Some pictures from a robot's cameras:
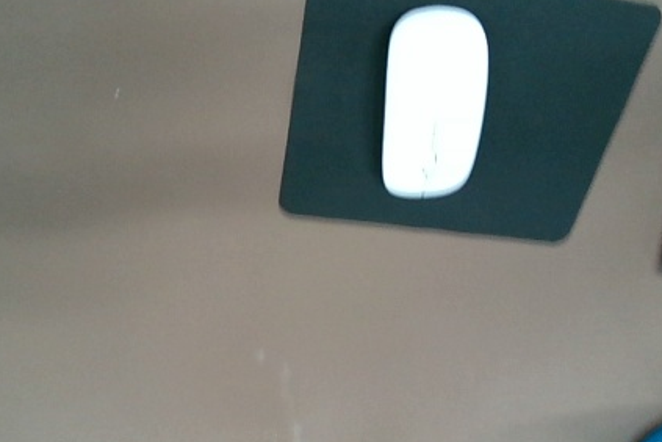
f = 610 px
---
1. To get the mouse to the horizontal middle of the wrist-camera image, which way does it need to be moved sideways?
left
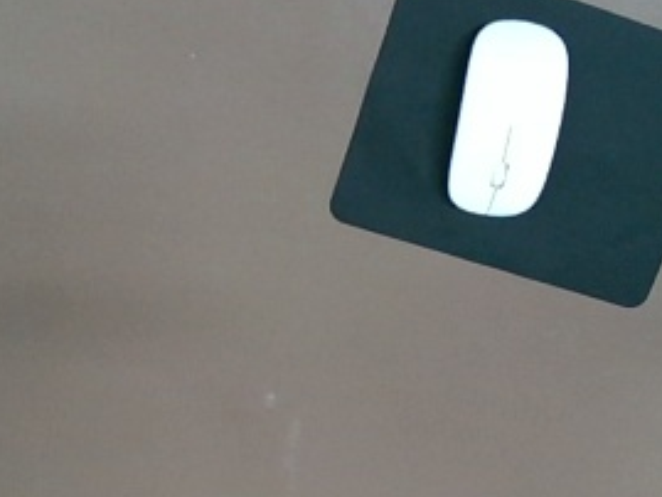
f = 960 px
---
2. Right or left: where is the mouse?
right
